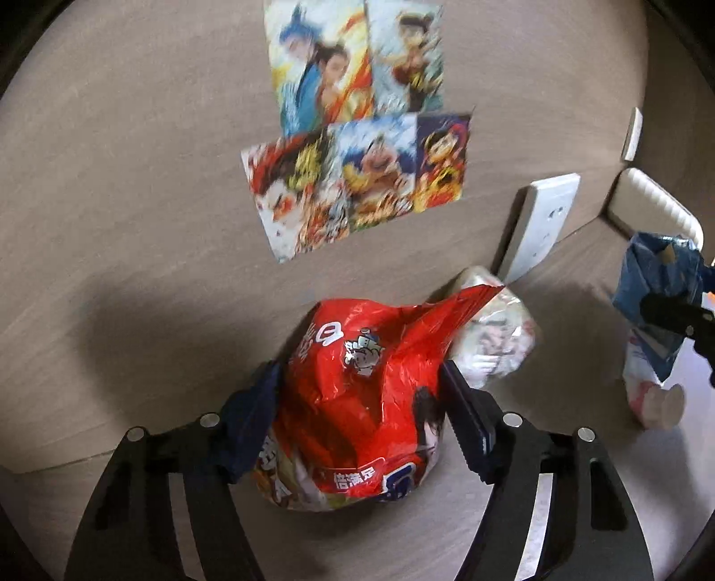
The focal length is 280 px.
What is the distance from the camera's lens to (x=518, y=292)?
0.594 feet

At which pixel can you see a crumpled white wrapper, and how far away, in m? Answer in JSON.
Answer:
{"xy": [496, 339], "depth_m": 0.118}

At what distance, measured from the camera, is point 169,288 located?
73 mm

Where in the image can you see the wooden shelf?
(58,500)

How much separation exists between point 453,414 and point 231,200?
100 mm

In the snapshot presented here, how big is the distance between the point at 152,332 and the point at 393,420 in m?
0.089

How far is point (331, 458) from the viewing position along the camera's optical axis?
0.254 feet

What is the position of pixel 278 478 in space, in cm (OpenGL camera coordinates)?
(-3.1, -7.0, -8.8)

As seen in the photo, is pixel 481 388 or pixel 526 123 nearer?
pixel 526 123

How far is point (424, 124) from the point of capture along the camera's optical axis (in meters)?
0.076

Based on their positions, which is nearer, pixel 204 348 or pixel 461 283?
pixel 204 348

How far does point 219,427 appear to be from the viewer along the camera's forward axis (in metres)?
0.068

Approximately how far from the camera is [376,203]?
0.092 meters

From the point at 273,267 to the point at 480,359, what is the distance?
0.324 ft

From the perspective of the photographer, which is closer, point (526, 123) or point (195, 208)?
point (195, 208)

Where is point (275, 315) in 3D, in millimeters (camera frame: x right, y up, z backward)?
(-32, -6, -104)

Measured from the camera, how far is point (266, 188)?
0.227ft

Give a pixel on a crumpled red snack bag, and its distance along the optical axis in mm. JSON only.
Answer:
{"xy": [362, 402], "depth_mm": 82}

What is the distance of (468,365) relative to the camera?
119 millimetres

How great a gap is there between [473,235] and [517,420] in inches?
3.86
